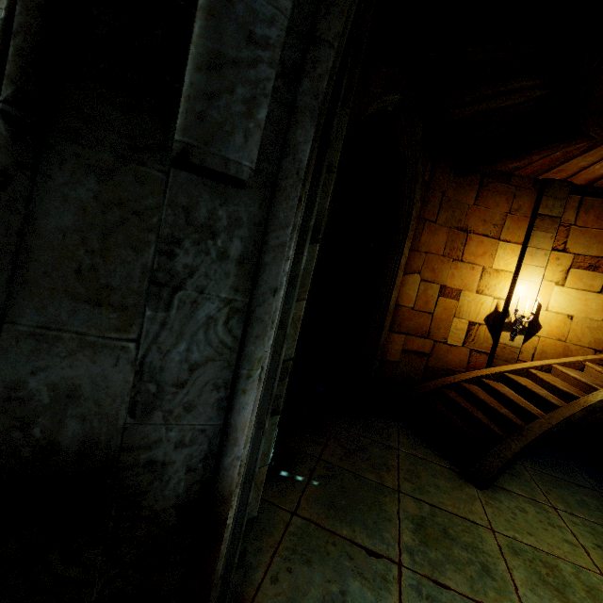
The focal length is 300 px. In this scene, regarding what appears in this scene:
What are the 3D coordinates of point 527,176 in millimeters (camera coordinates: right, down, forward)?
(5002, -2767, 6684)

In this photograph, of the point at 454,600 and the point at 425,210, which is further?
the point at 425,210

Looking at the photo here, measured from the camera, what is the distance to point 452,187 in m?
6.52

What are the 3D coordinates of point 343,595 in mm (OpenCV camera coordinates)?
(351, 2462, 2521)

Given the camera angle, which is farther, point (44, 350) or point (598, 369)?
point (598, 369)

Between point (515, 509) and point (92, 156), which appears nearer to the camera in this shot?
point (92, 156)

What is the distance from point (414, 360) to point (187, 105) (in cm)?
722

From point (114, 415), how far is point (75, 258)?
369 mm

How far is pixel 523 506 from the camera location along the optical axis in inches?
169

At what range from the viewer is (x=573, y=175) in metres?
6.20

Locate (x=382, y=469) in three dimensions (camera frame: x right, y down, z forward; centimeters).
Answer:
(119, 246, 440)

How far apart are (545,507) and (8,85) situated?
258 inches

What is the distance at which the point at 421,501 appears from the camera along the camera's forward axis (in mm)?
3902

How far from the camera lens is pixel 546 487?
194 inches

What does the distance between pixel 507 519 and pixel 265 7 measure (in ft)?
18.1

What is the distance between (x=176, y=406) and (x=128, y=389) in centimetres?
12

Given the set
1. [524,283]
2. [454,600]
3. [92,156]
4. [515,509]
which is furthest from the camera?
[524,283]

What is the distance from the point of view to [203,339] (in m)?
0.76

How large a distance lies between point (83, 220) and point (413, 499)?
467cm

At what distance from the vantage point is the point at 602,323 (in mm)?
6375

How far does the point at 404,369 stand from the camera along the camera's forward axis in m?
6.95

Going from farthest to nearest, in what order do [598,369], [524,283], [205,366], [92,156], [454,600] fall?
[524,283] > [598,369] > [454,600] > [205,366] > [92,156]

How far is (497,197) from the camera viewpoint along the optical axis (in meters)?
6.74
